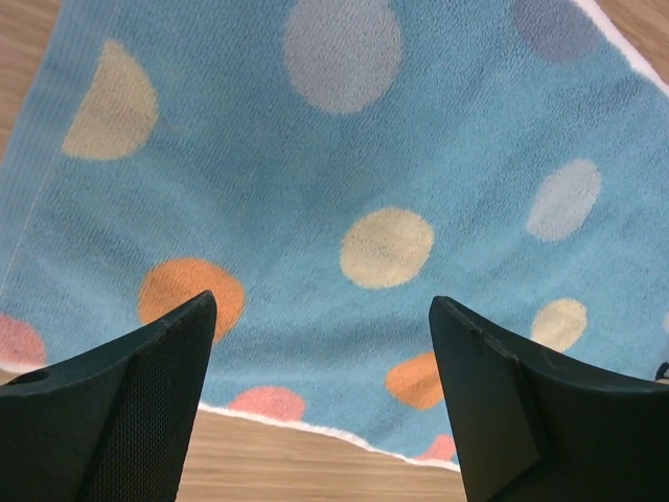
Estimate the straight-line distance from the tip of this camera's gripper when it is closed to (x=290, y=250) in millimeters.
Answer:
47

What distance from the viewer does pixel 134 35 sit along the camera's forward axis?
0.137 metres

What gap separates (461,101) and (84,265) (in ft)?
0.566

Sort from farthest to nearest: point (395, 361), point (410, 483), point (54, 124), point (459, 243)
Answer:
point (410, 483)
point (395, 361)
point (459, 243)
point (54, 124)

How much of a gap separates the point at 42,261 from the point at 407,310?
0.555ft

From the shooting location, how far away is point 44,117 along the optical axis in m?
0.142

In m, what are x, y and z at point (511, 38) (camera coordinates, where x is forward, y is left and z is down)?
(0.166, -0.072, -0.088)

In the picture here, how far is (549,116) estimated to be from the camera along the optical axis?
0.187m

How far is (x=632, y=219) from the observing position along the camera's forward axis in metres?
0.228

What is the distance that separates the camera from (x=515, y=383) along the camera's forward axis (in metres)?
0.083

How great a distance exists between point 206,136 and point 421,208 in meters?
0.100

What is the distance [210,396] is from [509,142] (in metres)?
0.197

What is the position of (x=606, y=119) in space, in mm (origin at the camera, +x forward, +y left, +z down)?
(194, -130, -64)

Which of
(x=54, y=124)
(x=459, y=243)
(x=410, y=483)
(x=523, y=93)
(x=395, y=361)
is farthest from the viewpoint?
(x=410, y=483)

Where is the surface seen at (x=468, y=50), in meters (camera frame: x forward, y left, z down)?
(0.165, -0.054, -0.082)

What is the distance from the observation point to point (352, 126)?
0.168 m

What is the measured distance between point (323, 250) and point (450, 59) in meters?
0.097

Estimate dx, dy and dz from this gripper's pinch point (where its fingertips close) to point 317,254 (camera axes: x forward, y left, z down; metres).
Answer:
(0.043, 0.005, -0.018)

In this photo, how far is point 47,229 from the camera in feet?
0.523

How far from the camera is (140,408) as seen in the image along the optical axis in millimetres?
87

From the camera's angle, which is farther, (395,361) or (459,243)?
(395,361)

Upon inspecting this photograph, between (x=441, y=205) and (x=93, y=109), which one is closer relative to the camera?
(x=93, y=109)

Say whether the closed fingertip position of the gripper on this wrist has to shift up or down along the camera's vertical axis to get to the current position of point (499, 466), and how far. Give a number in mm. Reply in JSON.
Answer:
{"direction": "down", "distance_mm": 29}

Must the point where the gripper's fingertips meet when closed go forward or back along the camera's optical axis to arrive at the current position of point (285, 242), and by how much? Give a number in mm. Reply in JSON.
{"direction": "forward", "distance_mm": 36}

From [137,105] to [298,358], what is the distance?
0.462 ft

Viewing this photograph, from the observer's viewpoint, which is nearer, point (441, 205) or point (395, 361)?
point (441, 205)

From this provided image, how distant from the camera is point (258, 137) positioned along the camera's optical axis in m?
0.162
